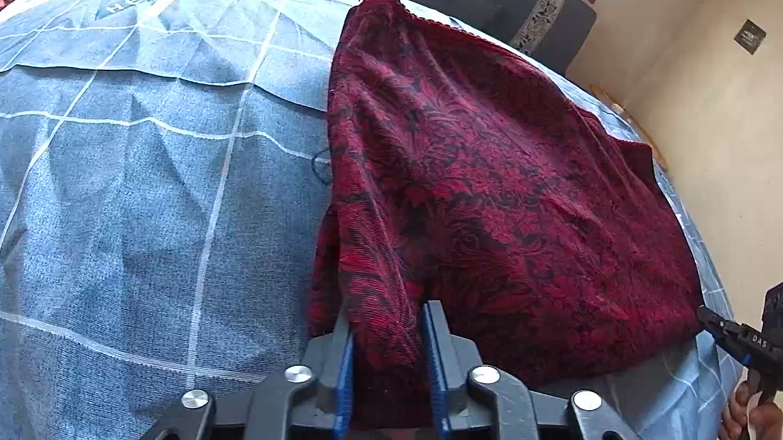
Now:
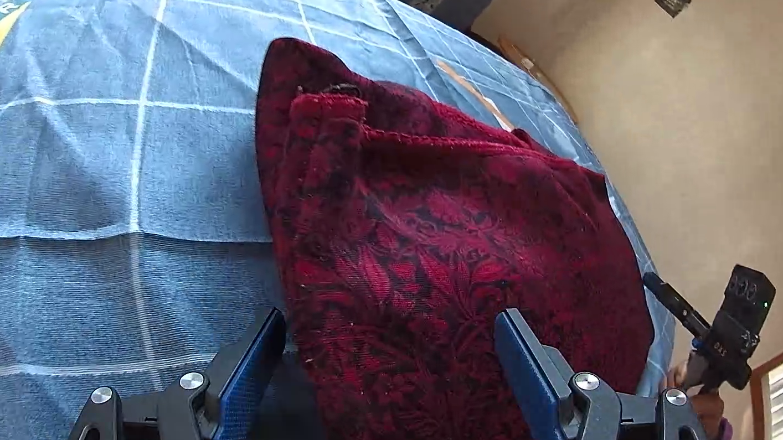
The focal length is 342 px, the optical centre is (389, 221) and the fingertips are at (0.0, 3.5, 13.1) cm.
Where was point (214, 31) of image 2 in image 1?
[316, 22]
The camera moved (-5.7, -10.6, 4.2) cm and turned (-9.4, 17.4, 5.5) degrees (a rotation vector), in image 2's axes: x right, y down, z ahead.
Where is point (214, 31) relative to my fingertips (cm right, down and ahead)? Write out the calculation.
Same point in image 1: (316, 22)
Lens distortion: too large to triangulate
Estimated depth ≈ 18.5 cm
Right of the camera ≈ -12.1 cm
Down from the camera ≈ -13.1 cm
From the fingertips = (right, down, depth) - fingertips = (-12.1, -13.1, 18.5) - (0.0, 3.5, 13.1) = (-12.1, -16.6, 5.4) cm
Between the fingers? no
